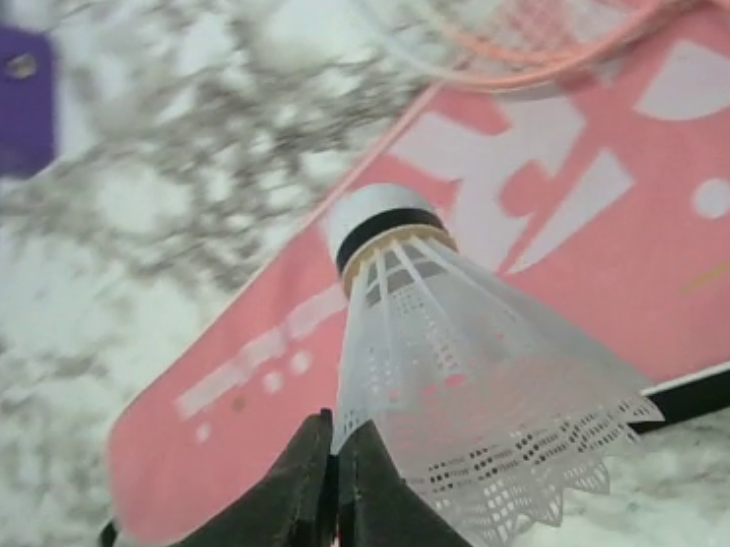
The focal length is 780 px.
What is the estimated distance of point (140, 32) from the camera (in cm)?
56.9

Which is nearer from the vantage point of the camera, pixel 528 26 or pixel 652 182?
pixel 652 182

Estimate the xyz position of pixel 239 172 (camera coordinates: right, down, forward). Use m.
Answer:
(-0.079, -0.063, 0.492)

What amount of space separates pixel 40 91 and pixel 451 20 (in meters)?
0.37

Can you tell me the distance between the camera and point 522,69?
14.10 inches

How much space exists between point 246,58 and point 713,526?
37.3cm

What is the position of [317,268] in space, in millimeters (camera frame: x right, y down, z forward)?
(-26, -2, 424)

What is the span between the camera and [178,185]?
52.9 centimetres

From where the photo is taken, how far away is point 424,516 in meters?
0.09

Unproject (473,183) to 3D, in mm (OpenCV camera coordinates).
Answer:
(51, -42, 370)

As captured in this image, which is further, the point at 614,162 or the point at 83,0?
the point at 83,0

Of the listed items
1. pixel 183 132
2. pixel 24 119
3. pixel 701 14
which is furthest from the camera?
pixel 24 119

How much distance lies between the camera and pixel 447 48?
39.8 cm

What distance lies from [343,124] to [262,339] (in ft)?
0.42

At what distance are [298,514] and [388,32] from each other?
371 mm

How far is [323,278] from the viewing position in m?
0.42

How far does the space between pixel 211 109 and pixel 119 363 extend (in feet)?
0.64

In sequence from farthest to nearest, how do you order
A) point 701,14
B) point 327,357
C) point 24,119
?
point 24,119 > point 327,357 > point 701,14

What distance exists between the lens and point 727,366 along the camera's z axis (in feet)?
0.96

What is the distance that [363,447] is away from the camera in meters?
0.12

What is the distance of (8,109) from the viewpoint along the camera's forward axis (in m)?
0.60

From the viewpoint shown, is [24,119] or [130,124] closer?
[130,124]

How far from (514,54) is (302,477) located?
291mm
